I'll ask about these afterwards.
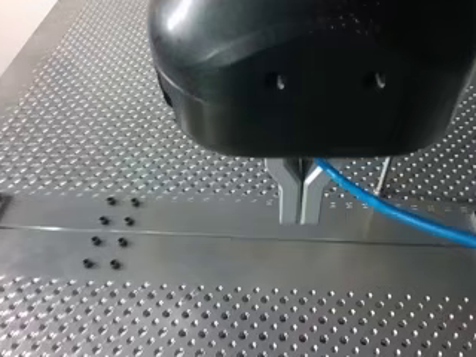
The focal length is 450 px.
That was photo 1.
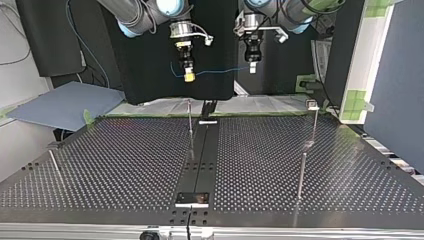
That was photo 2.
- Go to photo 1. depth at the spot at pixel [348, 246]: 0.513 m
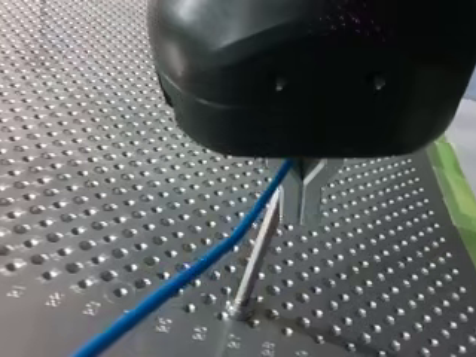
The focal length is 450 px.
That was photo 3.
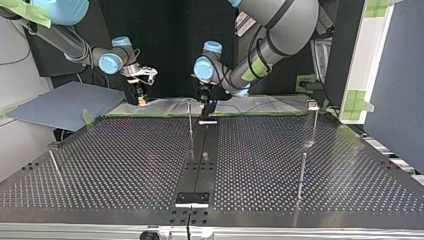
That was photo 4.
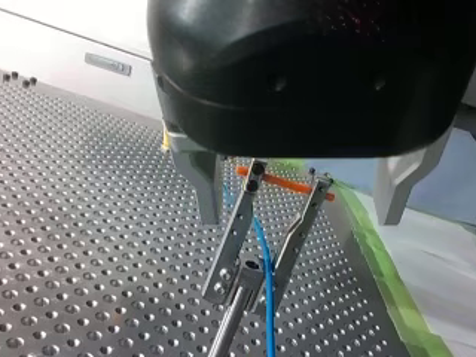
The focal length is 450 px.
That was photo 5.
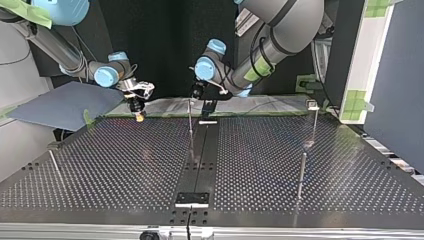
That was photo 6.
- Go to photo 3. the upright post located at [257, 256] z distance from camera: 0.247 m
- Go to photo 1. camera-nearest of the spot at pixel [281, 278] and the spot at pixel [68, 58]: The spot at pixel [281, 278]
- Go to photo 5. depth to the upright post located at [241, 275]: 0.179 m
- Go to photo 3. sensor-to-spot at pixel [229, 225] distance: 0.336 m
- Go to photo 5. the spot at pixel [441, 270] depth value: 0.612 m
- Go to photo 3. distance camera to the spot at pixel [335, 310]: 0.290 m
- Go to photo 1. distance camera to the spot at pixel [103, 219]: 0.555 m
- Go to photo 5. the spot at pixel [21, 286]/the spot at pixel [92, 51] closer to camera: The spot at pixel [21, 286]
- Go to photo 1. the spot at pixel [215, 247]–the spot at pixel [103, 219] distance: 0.143 m
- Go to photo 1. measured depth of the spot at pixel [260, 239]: 0.526 m
